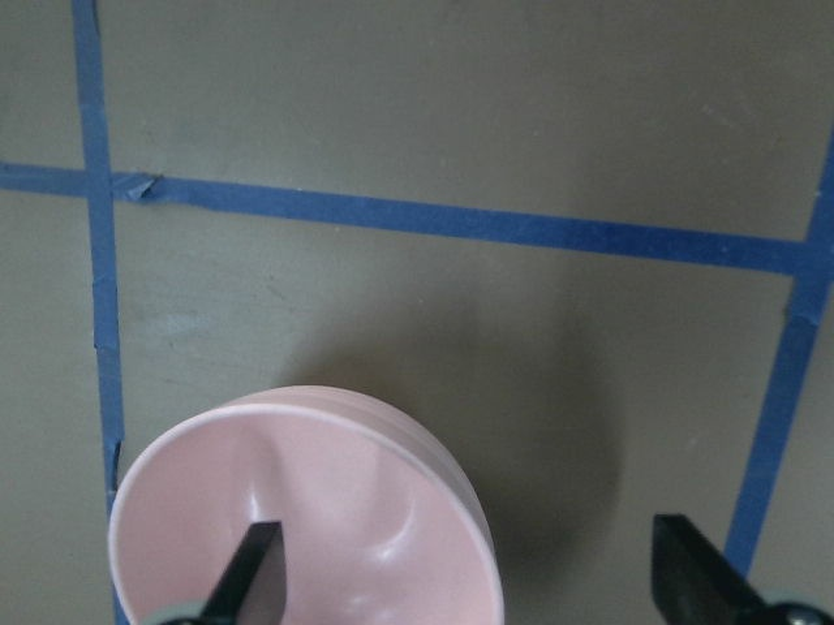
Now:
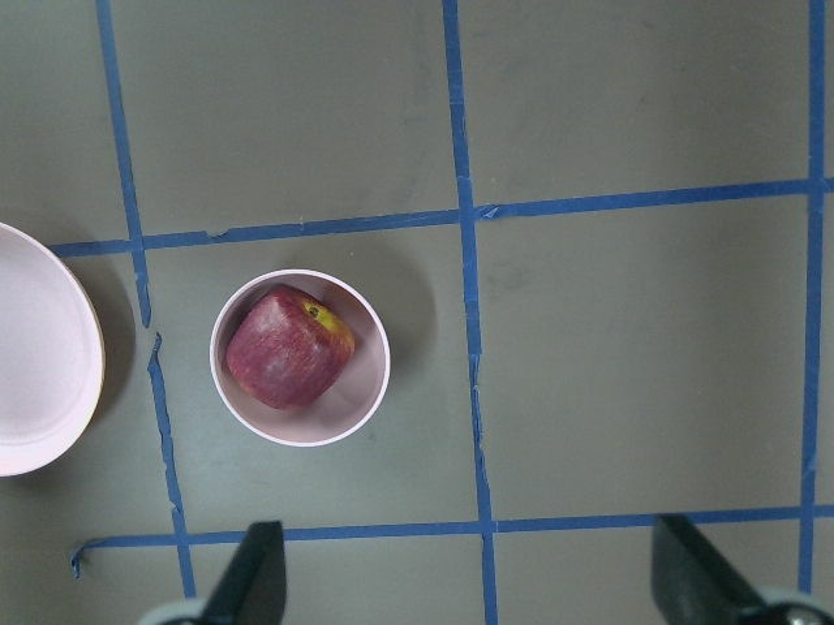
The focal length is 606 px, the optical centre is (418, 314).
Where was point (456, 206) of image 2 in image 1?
[80, 164]
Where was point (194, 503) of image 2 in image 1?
out of view
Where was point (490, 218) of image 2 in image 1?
[139, 198]
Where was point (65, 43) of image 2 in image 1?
out of view
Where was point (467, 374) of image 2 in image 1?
[101, 468]
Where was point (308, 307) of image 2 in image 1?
out of view
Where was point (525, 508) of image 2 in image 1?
out of view
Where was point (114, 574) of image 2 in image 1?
out of view
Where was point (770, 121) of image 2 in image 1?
[740, 93]
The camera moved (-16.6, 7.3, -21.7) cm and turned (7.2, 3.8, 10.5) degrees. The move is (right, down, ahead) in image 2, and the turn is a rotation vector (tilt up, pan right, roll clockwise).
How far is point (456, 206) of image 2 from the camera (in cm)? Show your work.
Same point in image 1: (80, 164)
Lens distortion: small
With the camera's turn undone = (80, 164) rotated by (-7.2, -3.8, -10.5) degrees = (16, 307)
Disparity in x = 16 − 456 = -440 px
Pixels from centre = 16 − 418 = -402 px
Depth = (focal length × move right − pixels from centre × move ahead) ÷ disparity = (606 × (-16.6) − (-402) × (-21.7)) ÷ (-440) = (-10059.6 − 8723.4) ÷ (-440) = -18783 ÷ (-440) = 42.7 cm
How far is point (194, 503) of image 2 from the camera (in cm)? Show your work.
Same point in image 1: out of view, so can't triangulate
Depth by eye ≈ 47.9 cm
